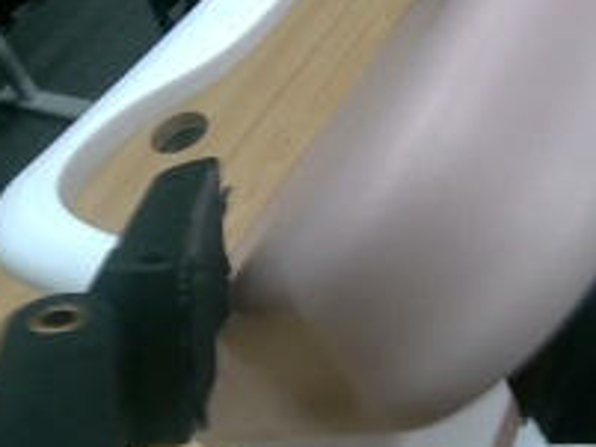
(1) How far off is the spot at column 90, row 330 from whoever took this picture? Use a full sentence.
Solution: From the viewpoint of this photo, the spot at column 90, row 330 is 7.4 centimeters away.
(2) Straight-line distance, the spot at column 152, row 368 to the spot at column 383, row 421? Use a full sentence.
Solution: A string stretched from the spot at column 152, row 368 to the spot at column 383, row 421 would measure 3.4 centimeters.
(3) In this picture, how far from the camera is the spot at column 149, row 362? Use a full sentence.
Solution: The spot at column 149, row 362 appears at a camera distance of 8.3 centimeters.
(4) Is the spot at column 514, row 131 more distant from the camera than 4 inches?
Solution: no
